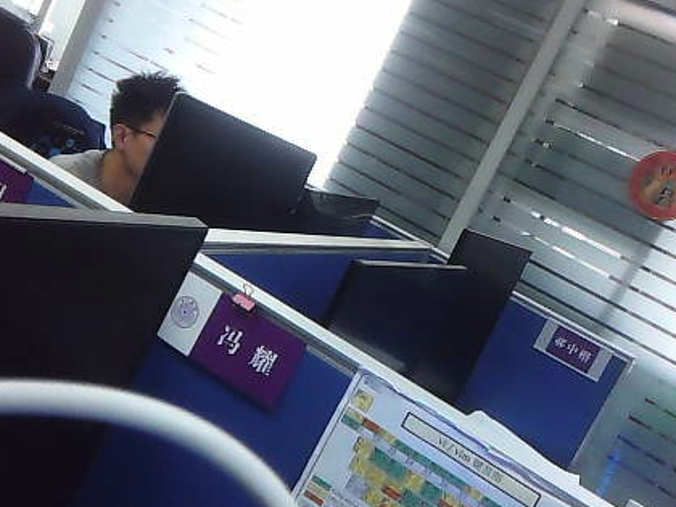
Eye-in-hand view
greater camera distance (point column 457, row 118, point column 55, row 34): Point column 55, row 34
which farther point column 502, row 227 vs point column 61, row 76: Point column 61, row 76
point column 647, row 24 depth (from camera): 1.78 meters
